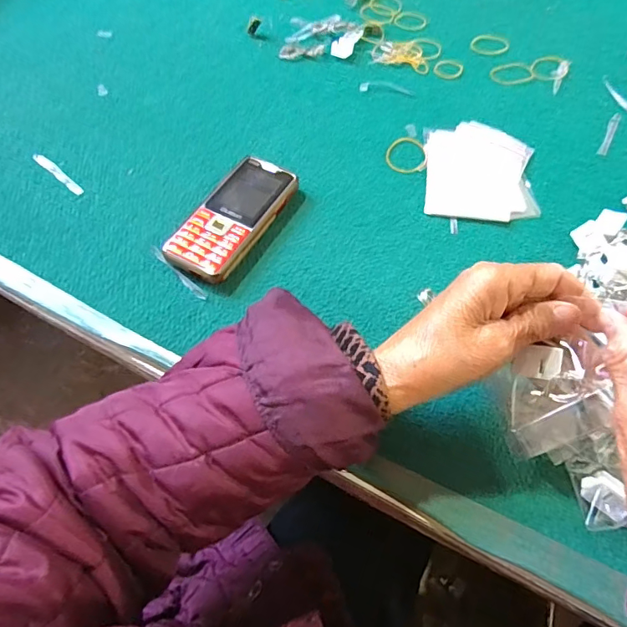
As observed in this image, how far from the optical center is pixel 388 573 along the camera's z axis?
42.7 cm

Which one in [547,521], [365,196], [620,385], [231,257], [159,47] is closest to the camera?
[620,385]

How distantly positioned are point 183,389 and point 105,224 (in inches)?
8.16

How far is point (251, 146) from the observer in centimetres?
46.0

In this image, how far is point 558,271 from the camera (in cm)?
25.8

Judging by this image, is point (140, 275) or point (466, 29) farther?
point (466, 29)

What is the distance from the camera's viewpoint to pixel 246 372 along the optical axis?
10.42 inches

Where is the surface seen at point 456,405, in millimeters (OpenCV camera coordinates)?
(101, 64, 327)

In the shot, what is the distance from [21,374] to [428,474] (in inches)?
36.21

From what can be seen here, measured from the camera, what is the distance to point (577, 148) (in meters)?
0.448

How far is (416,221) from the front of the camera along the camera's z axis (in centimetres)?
40.9

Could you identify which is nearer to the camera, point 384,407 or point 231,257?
point 384,407

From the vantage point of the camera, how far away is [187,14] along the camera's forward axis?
0.574 meters

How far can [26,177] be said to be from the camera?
1.465ft

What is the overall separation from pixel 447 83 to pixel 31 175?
1.404ft

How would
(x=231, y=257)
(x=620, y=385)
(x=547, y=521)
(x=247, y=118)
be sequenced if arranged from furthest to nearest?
1. (x=247, y=118)
2. (x=231, y=257)
3. (x=547, y=521)
4. (x=620, y=385)

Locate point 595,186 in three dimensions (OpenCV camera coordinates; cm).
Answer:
(26.3, -11.7, 42.5)

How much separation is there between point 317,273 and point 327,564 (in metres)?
0.233

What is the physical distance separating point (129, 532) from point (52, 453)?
0.063 m

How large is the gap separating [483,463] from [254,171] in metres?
0.304

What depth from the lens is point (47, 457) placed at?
0.896ft

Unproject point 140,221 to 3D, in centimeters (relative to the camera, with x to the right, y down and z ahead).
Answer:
(-15.0, -8.0, 42.0)

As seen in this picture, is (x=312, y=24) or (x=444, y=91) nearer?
(x=444, y=91)
